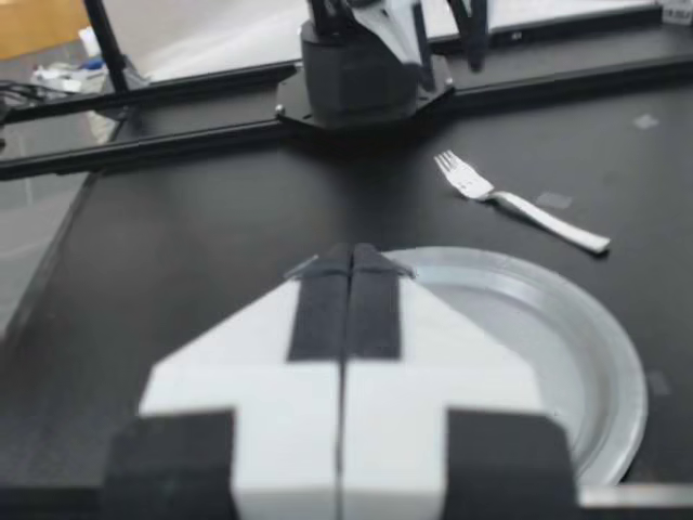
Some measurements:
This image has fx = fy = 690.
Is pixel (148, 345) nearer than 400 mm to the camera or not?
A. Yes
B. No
B

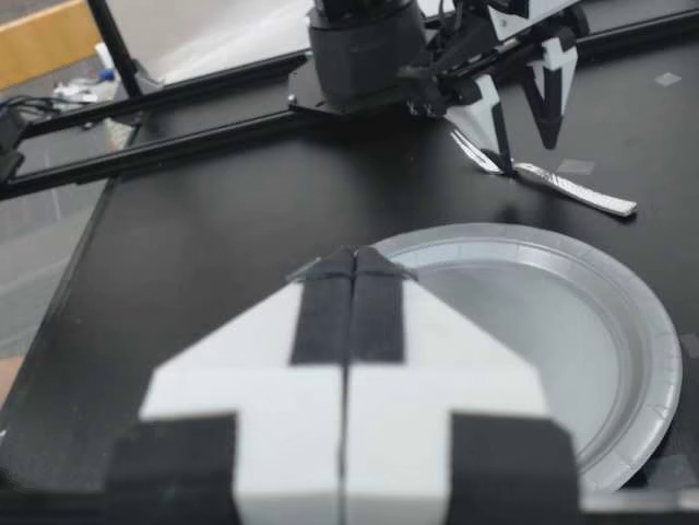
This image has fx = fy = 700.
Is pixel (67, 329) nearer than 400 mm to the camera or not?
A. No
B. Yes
A

